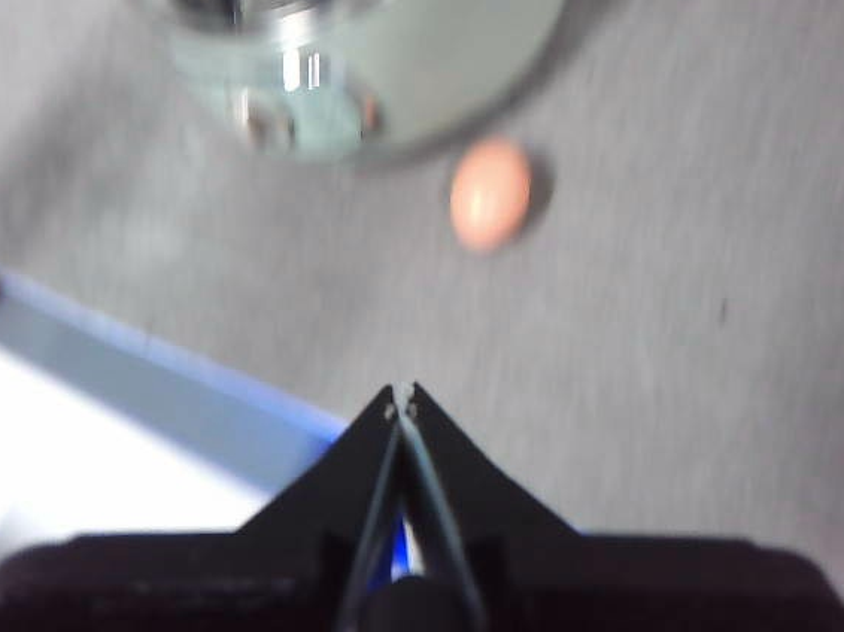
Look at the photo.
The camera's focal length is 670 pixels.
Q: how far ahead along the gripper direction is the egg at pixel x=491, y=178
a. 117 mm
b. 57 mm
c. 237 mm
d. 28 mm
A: c
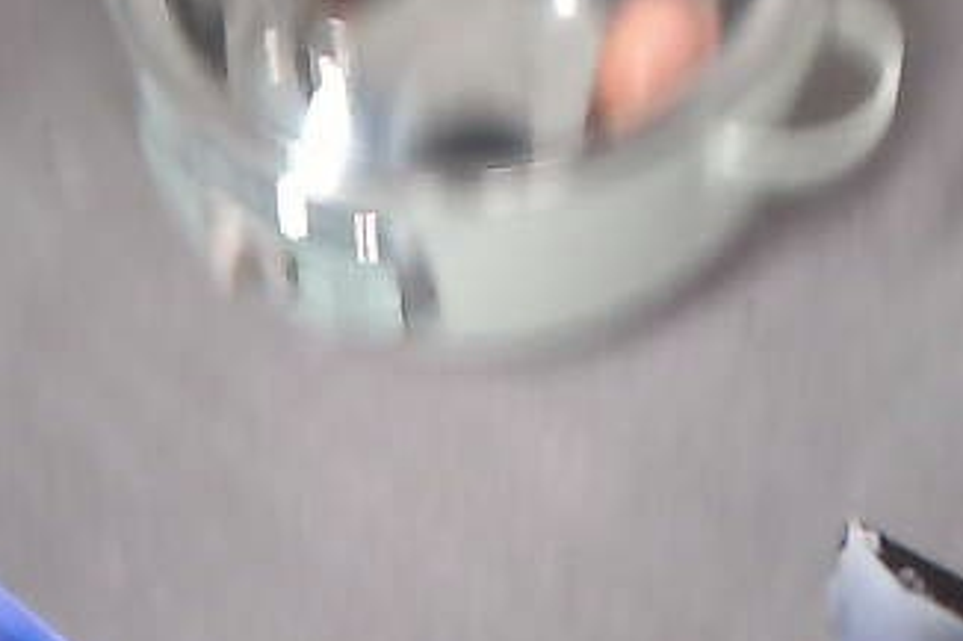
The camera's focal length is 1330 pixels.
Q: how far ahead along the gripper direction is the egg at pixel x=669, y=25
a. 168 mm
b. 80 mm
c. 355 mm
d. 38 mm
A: c
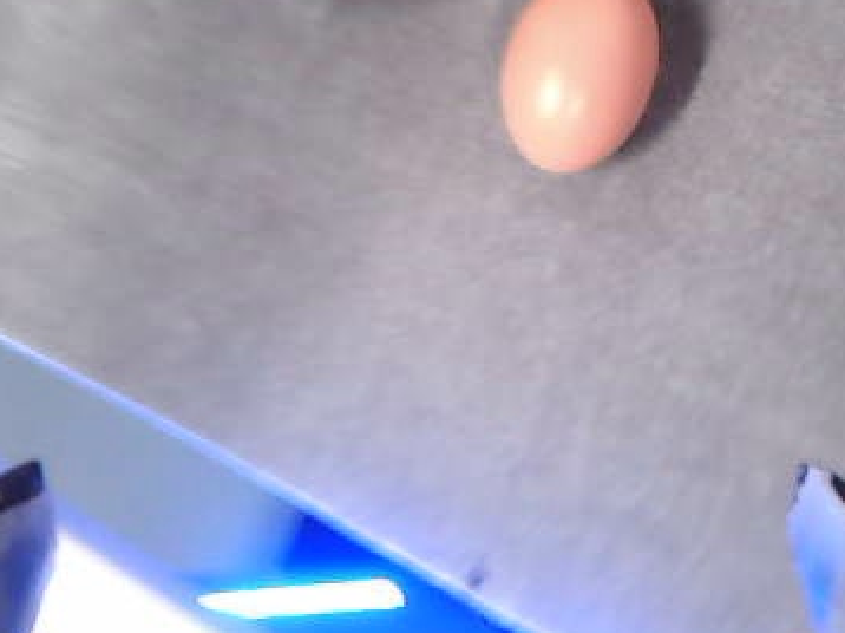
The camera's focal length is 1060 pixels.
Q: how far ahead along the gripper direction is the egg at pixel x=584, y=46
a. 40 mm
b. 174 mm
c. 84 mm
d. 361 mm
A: b
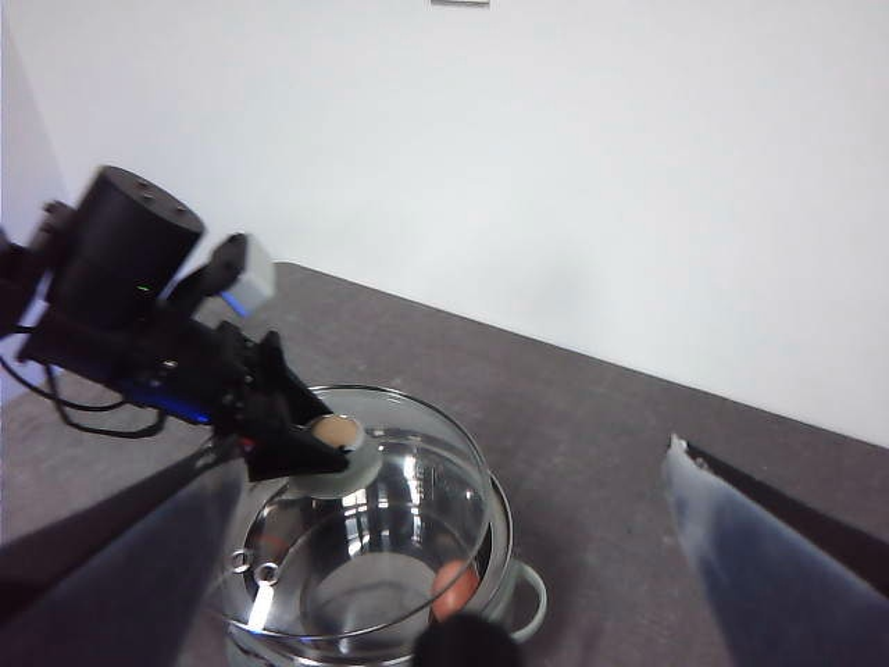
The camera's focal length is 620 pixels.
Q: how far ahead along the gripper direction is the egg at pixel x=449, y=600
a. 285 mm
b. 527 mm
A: a
